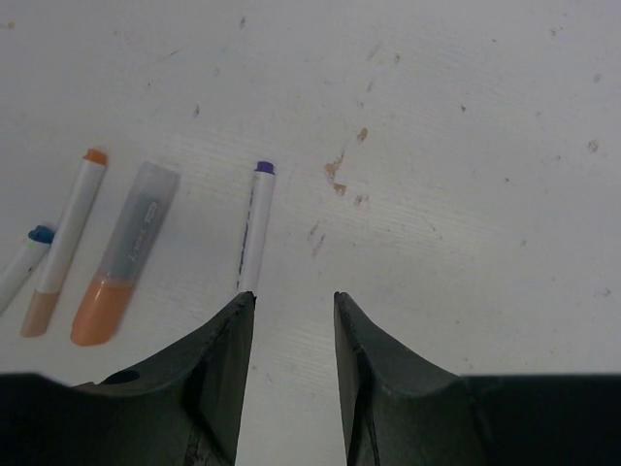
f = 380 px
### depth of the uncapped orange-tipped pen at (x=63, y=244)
approx. 22.8 cm

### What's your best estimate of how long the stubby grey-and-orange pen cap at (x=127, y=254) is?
approx. 11.6 cm

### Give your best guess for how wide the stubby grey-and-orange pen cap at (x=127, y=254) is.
approx. 2.3 cm

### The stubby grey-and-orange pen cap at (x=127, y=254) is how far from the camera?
approx. 22.4 cm

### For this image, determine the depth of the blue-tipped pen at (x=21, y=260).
approx. 22.7 cm

